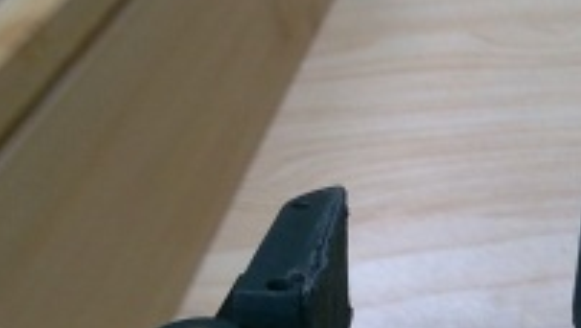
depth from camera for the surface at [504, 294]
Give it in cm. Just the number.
16.1
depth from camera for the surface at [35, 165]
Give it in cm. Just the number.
16.2
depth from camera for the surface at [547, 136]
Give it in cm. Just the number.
19.5
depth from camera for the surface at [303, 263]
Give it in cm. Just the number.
8.1
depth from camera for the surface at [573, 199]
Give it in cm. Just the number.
17.4
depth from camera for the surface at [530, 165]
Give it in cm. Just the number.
18.9
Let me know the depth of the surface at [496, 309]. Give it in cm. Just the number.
15.9
